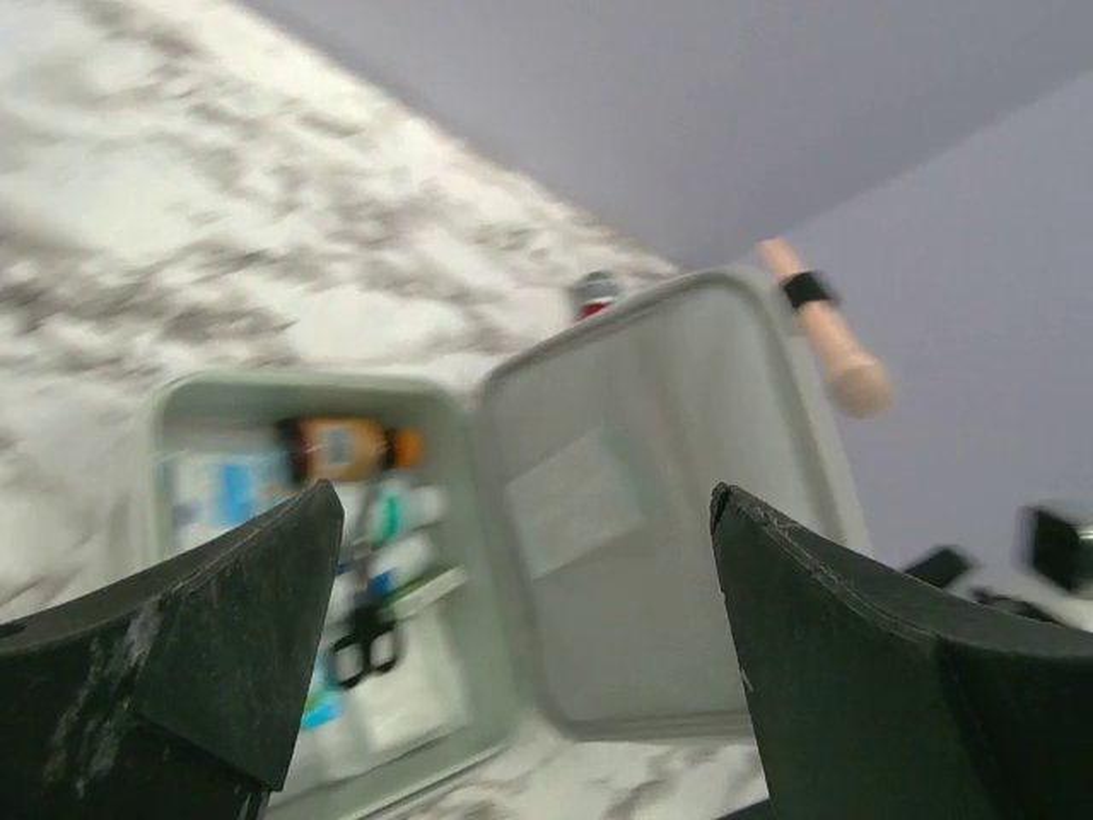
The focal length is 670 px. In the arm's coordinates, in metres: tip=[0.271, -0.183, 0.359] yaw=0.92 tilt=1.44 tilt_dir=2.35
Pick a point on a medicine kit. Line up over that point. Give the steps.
Medicine kit: at (555, 593)
Going straight down, the gripper lands at: (95, 667)
Error right in the image ≈ 0.225 m
Error up in the image ≈ 0.057 m
Image right, in the arm's axes = (cos(yaw), sin(yaw)) = (cos(0.92), sin(0.92)) = (0.606, 0.796)
Image up, in the arm's axes = (-sin(yaw), cos(yaw)) = (-0.796, 0.606)
Move = error right * image right + error up * image up = 0.225 * (0.606, 0.796) + 0.057 * (-0.796, 0.606) = (0.091, 0.214) m
New position = tip + move = (0.271, -0.183) + (0.091, 0.214) = (0.362, 0.031) m
Distance to move = sqrt(0.091^2 + 0.214^2) = 0.233 m
Already lined up (within 0.02 m)? 0.233 >= 0.02, so no
